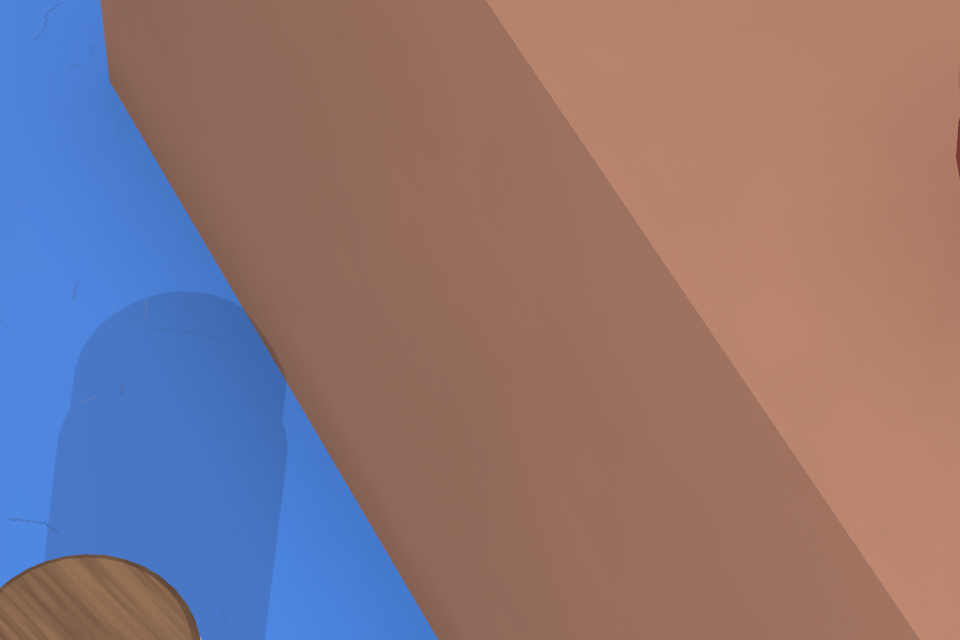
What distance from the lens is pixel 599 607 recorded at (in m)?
0.759

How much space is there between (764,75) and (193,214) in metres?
0.366

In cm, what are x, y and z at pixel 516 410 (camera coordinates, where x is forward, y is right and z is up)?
(75.7, 0.9, -2.1)

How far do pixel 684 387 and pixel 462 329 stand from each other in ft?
0.444

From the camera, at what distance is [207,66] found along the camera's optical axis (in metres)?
0.899

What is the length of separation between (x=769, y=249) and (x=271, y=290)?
32.7 centimetres

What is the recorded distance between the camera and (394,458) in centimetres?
88.1

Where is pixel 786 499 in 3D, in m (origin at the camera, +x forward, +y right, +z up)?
(0.617, 0.059, -0.034)

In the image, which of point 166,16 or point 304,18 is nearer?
point 304,18

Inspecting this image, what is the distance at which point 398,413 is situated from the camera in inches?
33.77

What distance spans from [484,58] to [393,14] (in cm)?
5.2

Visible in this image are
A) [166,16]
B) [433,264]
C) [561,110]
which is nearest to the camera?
[561,110]

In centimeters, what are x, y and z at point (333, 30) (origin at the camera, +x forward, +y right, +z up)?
(77.2, -3.5, 6.9)

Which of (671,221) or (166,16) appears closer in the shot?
(671,221)

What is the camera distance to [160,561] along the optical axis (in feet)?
3.046

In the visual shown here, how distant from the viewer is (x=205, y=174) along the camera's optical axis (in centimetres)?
95.3

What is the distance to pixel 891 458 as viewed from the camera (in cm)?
60.4

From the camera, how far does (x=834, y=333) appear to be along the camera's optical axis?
619 mm

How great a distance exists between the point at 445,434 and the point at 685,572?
145 millimetres

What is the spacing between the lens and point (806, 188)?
638 mm

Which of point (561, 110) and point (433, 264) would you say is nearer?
point (561, 110)

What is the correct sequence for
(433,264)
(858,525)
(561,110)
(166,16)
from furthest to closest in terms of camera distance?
1. (166,16)
2. (433,264)
3. (561,110)
4. (858,525)

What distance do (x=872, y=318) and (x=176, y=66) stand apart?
359 millimetres
